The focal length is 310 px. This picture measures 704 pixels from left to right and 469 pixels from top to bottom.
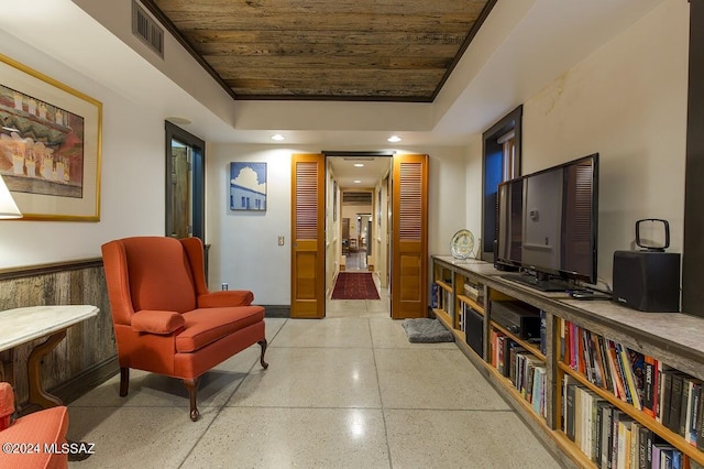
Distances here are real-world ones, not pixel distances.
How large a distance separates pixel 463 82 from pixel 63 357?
3.32m

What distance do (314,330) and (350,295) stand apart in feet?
6.11

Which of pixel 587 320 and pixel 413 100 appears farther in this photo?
pixel 413 100

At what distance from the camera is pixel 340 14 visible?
2.00 meters

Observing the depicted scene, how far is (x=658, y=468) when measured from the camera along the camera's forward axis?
1079mm

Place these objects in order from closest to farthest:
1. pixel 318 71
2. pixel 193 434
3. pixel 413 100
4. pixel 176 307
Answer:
pixel 193 434 < pixel 176 307 < pixel 318 71 < pixel 413 100

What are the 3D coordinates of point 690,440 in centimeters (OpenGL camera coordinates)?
(106, -65, -97)

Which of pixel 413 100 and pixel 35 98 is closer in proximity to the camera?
pixel 35 98

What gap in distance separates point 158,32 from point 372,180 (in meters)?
5.27

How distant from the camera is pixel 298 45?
2346 mm

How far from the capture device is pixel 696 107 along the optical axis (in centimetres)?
126

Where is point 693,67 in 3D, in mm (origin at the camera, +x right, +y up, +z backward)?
(1396, 681, -1269)

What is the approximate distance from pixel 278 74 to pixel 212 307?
2095 millimetres

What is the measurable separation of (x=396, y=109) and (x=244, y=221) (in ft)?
7.27

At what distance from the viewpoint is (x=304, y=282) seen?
3824 mm

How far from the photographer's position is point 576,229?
1.59 metres

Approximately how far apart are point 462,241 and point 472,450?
2.19 m

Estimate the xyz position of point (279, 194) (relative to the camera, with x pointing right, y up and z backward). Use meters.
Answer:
(-0.89, 0.50, -3.84)

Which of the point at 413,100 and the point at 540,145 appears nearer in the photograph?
the point at 540,145

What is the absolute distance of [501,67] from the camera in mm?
1991

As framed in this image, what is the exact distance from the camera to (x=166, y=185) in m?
2.99

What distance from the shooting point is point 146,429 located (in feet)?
5.63

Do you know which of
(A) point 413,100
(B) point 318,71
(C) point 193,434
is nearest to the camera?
(C) point 193,434
